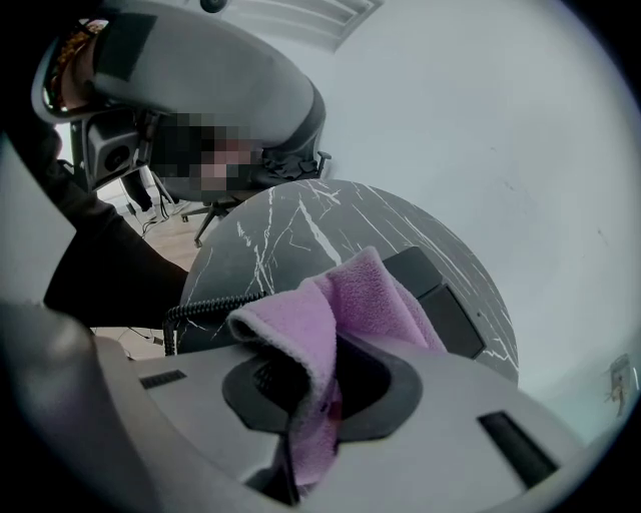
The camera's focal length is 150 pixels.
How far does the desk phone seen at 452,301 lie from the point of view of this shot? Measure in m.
Approximately 0.110 metres.
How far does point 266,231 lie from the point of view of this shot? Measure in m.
Approximately 0.245 metres.
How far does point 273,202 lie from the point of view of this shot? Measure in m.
Approximately 0.305 metres.
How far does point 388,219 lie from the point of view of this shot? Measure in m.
Approximately 0.388 metres.
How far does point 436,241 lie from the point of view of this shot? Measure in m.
Approximately 0.394 metres.
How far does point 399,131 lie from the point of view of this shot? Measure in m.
Approximately 0.605 metres.
